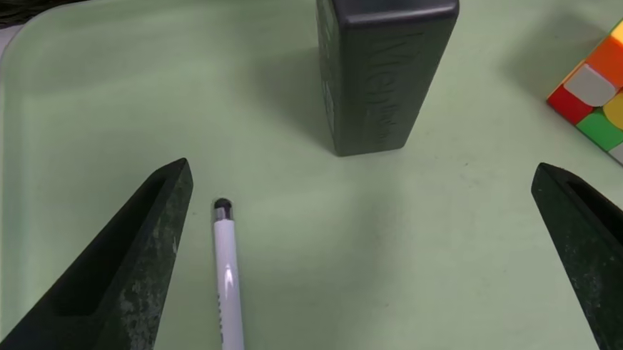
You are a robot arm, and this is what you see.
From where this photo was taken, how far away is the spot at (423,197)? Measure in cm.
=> 20.8 cm
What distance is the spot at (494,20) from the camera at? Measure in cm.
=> 23.7 cm
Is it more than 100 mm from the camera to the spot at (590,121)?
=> Yes
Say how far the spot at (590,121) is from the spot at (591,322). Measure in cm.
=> 13.9 cm
